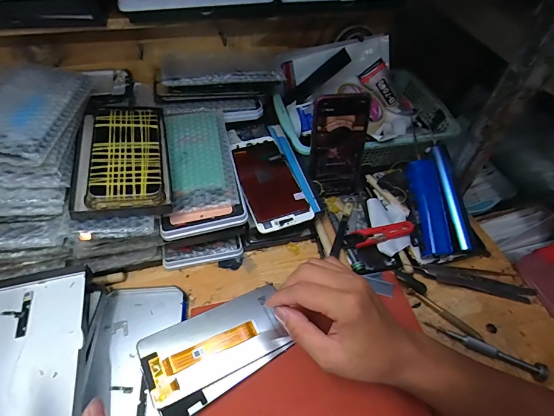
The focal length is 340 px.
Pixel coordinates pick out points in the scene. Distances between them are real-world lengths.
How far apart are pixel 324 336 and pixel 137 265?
0.803 feet

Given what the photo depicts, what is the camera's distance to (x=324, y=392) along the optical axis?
341 mm

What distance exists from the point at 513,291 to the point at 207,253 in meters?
0.379

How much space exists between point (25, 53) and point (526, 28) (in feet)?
1.926

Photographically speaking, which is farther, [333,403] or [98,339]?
[98,339]

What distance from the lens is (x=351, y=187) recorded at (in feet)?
1.643

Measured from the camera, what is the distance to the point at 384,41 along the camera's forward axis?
0.528 m

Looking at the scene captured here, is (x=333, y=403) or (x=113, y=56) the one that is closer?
(x=333, y=403)

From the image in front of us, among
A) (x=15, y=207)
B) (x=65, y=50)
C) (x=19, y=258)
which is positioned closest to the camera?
(x=15, y=207)

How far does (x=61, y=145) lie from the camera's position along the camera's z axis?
34.7cm

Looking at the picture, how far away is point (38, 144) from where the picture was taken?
317mm

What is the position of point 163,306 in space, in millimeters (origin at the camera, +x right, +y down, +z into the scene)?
(-130, 113, 393)

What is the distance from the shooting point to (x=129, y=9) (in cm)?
38.0

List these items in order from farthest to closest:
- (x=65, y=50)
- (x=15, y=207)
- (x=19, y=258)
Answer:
(x=65, y=50) > (x=19, y=258) > (x=15, y=207)

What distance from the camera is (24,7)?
350 millimetres

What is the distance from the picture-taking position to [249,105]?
504mm

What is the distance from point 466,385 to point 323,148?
301 millimetres

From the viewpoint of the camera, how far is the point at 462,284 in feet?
1.385

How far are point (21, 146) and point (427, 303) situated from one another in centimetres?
45.4

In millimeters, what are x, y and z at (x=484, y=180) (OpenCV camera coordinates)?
(399, -52, 660)

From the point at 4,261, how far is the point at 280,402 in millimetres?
322

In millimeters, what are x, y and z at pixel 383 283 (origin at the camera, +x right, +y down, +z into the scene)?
(130, 93, 421)
